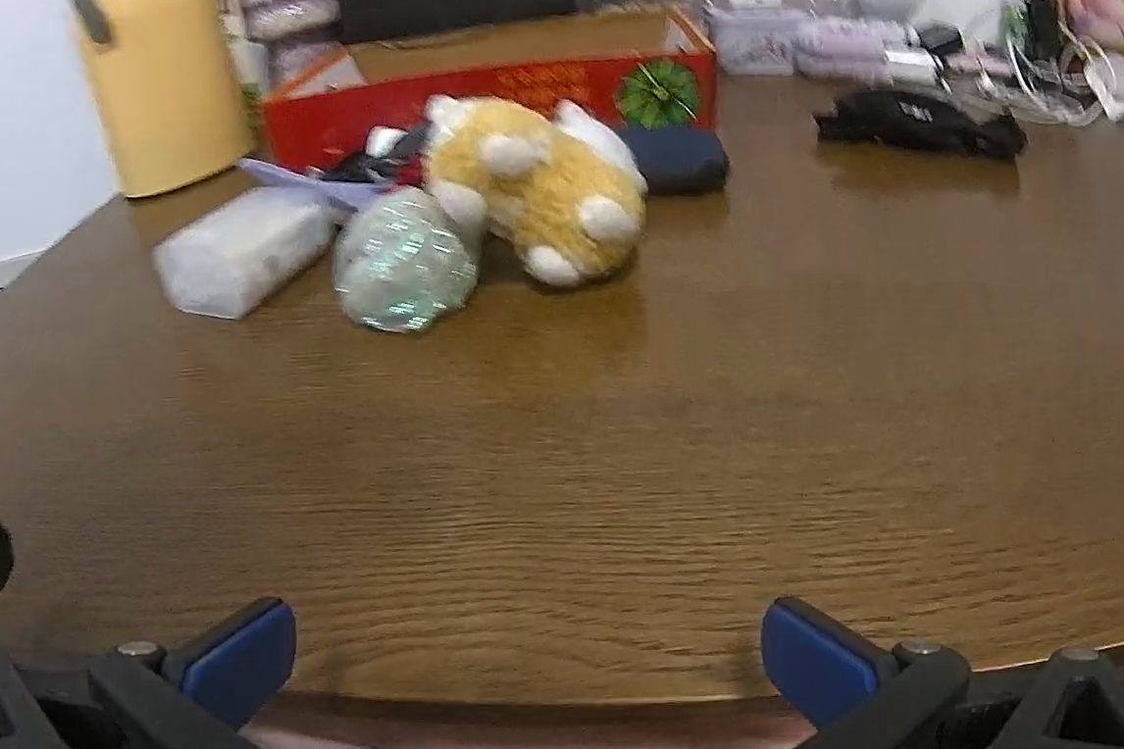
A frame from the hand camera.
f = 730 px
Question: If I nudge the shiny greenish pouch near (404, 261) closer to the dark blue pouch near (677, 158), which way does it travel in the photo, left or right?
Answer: right

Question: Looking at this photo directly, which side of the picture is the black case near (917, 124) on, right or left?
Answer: right

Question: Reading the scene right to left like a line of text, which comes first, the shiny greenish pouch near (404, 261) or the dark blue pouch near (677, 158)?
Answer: the dark blue pouch

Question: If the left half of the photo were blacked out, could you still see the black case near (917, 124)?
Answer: yes

